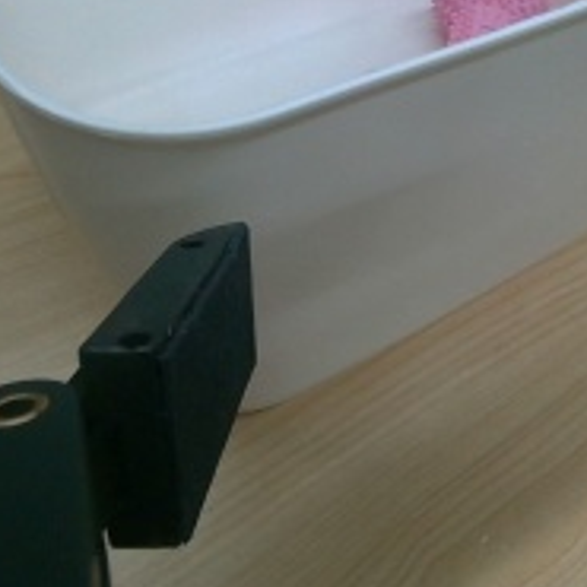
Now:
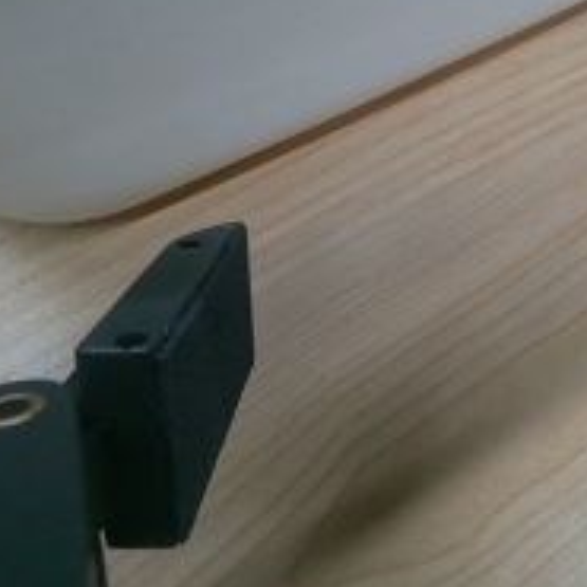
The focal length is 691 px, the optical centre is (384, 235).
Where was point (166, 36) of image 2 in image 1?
[332, 319]
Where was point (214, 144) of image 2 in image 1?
[338, 361]
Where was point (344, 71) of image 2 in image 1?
[415, 313]
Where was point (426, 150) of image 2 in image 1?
[461, 351]
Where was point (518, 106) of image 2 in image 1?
[519, 317]
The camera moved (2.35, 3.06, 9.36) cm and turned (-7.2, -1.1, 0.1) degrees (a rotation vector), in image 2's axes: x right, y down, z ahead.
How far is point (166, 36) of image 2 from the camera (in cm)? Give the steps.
In image 1: (332, 319)
Lens distortion: small
With the camera's turn undone = (332, 319) rotated by (7.2, 1.1, -0.1) degrees = (346, 232)
Disparity in y = 232 - 36 = 196 px
Pixels from centre = 232 - 235 = -3 px
Depth = (focal length * move down - pixels from centre * move ahead) / disparity = (691 * 3.06 - (-3) * 9.36) / 196 = (2114.46 - (-28.08)) / 196 = 2142.54 / 196 = 10.9 cm
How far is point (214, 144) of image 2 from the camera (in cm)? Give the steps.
In image 1: (338, 361)
Lens distortion: small
With the camera's turn undone = (338, 361) rotated by (7.2, 1.1, -0.1) degrees = (352, 273)
Disparity in x = 352 - 214 = 138 px
Pixels from centre = 352 - 384 = -32 px
Depth = (focal length * move right - pixels from centre * move ahead) / disparity = (691 * 2.35 - (-32) * 9.36) / 138 = (1623.85 - (-299.52)) / 138 = 1923.37 / 138 = 13.9 cm
